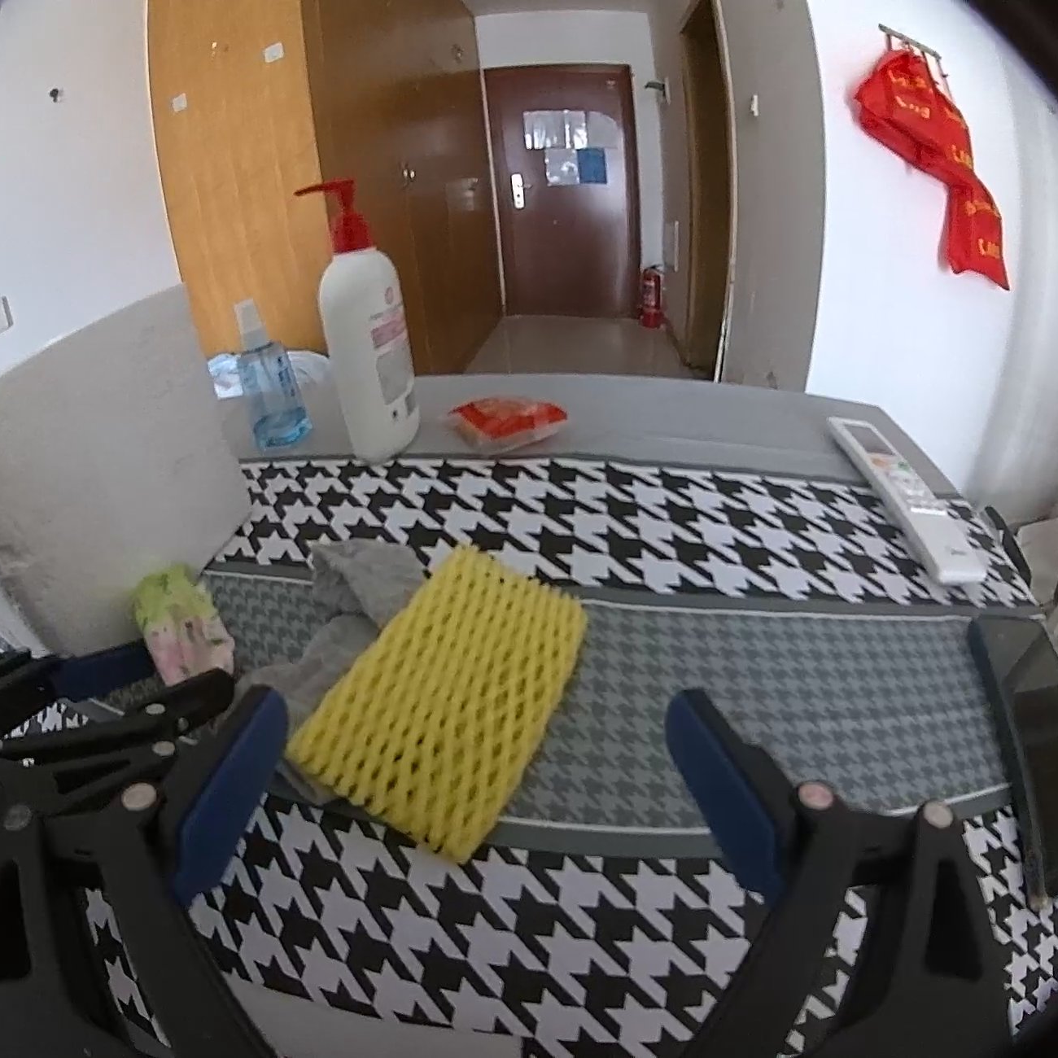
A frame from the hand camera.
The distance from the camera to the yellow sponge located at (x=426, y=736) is 0.156 metres.
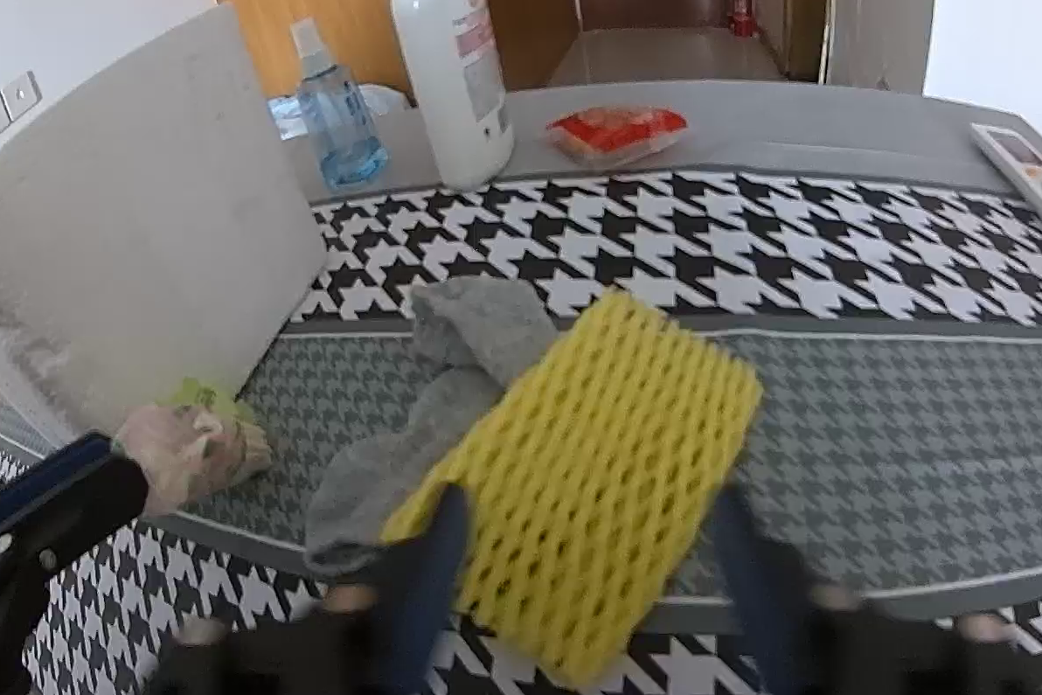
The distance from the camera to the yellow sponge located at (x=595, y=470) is 0.146 metres.
